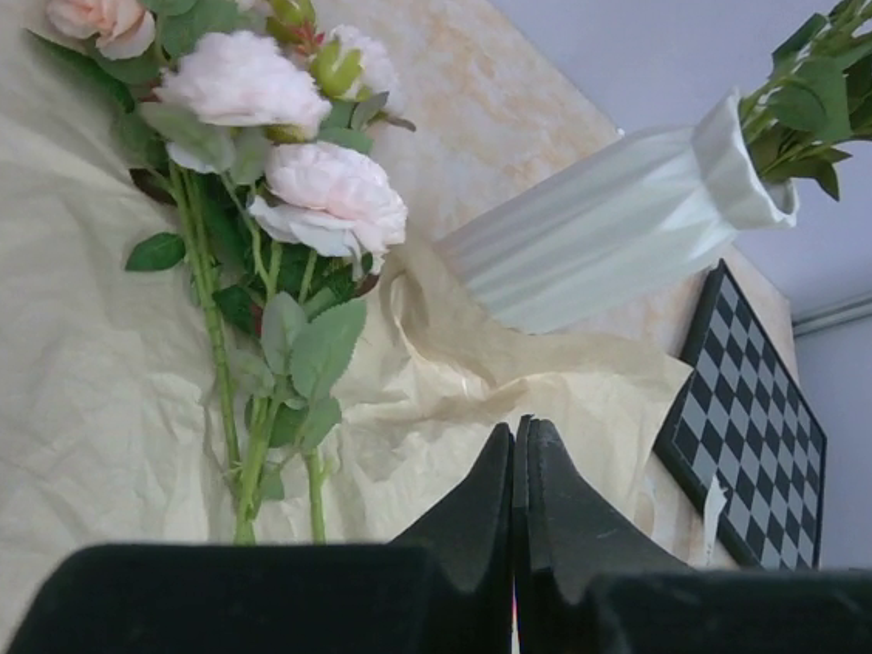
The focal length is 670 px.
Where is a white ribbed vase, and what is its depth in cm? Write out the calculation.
Location: (626, 224)
Endpoints: (587, 159), (653, 292)
Span in pixels = sqrt((653 - 587)^2 + (292 - 159)^2) = 148 px
Physical span: about 7.7 cm
Distance = focal length * physical span / span in pixels = 670 * 7.7 / 148 = 34.9 cm
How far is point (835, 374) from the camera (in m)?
0.98
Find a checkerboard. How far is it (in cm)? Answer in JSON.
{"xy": [739, 442], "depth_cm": 71.2}
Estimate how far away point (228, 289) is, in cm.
33.1
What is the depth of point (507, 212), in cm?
37.6
